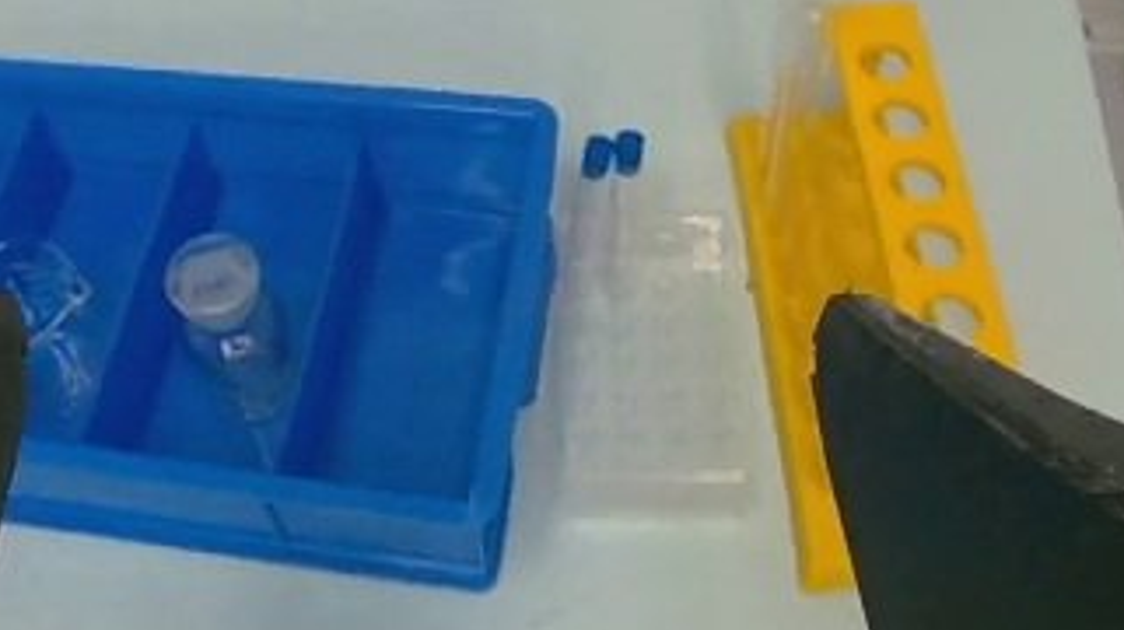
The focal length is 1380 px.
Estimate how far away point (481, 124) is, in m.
0.606
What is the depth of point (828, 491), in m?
0.549
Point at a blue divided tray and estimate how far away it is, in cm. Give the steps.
Pixel: (386, 204)
Opposite edges: (82, 525), (147, 74)
Apparent size = sqrt((147 - 82)**2 + (525 - 74)**2) = 456 px
True size ~ 20.4 cm
Distance = focal length * true size / apparent size = 1380 * 20.4 / 456 = 61.7 cm
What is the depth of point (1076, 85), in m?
0.670
